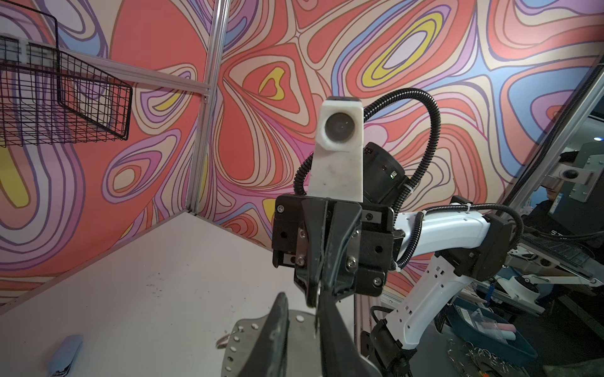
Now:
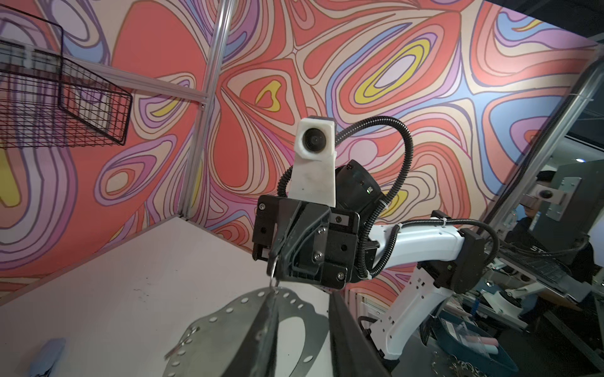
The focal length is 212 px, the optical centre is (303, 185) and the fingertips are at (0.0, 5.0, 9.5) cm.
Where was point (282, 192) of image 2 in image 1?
[300, 189]
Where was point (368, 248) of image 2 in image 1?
[394, 237]
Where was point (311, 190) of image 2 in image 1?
[334, 185]
